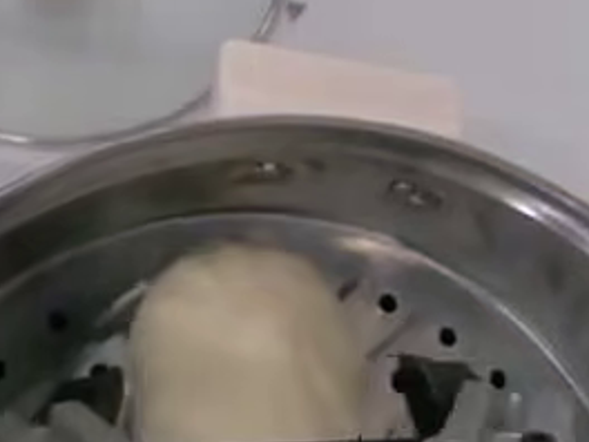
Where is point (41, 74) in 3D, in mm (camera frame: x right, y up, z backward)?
(-139, 80, -393)

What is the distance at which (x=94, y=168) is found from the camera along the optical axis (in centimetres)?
24.3

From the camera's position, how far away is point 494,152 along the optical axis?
1.424ft

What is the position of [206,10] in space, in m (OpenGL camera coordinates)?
(-0.052, 0.123, -0.427)

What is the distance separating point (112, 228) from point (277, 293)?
0.061 meters

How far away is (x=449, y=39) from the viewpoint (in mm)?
456

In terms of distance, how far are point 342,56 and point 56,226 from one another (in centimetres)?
24.6

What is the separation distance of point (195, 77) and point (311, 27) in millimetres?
82

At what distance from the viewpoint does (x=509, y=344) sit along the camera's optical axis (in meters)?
0.262

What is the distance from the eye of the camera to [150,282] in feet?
0.843

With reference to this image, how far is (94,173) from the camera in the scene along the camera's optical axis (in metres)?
0.244

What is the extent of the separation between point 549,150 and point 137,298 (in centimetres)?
28.3

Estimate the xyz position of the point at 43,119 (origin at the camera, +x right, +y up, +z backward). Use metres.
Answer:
(-0.135, 0.054, -0.385)

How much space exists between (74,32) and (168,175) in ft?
0.636

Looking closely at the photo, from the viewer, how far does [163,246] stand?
0.258 metres

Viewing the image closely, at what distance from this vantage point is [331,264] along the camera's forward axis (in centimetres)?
26.4

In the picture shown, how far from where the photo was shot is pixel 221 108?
0.843ft

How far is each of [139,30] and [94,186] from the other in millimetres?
196
